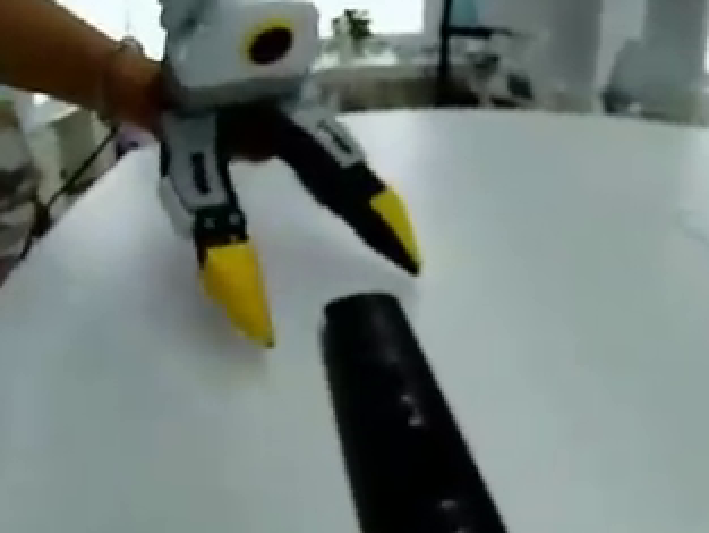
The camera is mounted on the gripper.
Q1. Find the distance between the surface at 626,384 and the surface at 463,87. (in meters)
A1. 2.165 m.

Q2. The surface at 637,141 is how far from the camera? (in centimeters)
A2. 60.9 cm.

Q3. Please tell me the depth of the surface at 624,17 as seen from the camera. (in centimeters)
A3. 300.5 cm.

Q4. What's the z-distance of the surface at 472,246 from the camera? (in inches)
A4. 12.0 in.

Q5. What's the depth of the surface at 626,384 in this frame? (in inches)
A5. 7.0 in.

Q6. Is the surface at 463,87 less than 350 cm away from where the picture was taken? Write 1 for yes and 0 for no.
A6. 1

